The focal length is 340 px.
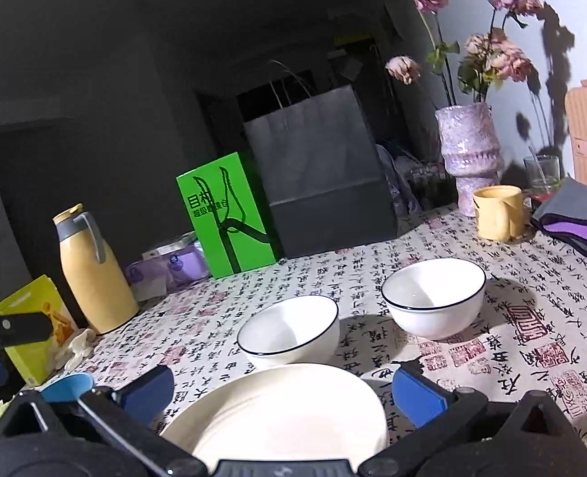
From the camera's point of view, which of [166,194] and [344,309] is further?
[166,194]

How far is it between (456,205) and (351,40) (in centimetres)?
287.9

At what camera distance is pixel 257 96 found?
4.641 m

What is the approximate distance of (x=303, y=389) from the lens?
11.58 inches

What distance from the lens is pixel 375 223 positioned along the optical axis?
0.691 m

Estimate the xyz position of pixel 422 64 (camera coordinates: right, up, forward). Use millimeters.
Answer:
(820, 1155, 1850)

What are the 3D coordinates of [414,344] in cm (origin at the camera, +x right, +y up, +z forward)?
(13.5, -11.3, 33.9)

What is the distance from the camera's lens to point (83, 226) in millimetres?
693

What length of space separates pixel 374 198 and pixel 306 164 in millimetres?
159

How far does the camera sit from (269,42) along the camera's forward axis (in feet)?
13.708

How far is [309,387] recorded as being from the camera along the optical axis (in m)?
0.292

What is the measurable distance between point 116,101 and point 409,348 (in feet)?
11.304

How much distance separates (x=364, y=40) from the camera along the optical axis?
2901mm

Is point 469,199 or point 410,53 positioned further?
point 410,53

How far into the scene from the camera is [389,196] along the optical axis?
0.675m

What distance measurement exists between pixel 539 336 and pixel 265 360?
0.289m

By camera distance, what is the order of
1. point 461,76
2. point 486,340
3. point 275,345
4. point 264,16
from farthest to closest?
1. point 264,16
2. point 461,76
3. point 275,345
4. point 486,340

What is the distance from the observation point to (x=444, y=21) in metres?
1.213

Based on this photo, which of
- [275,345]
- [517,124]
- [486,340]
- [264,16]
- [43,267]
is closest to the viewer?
[486,340]

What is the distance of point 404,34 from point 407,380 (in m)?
2.410

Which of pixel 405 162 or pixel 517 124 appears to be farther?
pixel 405 162

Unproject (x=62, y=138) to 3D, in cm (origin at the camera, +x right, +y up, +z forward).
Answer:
(-245.0, 118.6, 289.0)

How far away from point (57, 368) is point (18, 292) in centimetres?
20.0
